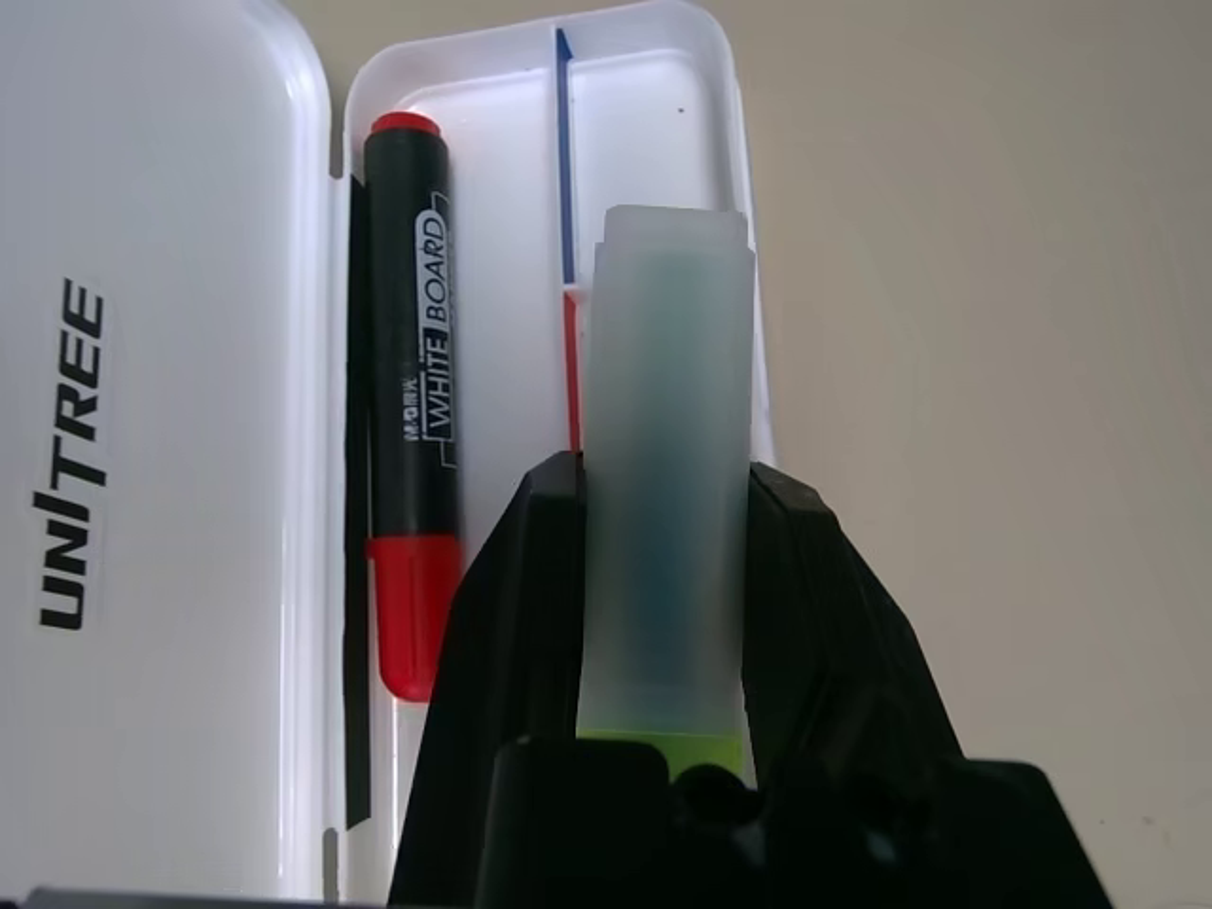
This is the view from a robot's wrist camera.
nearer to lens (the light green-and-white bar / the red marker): light green-and-white bar
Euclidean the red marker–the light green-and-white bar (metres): 0.06
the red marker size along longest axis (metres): 0.12
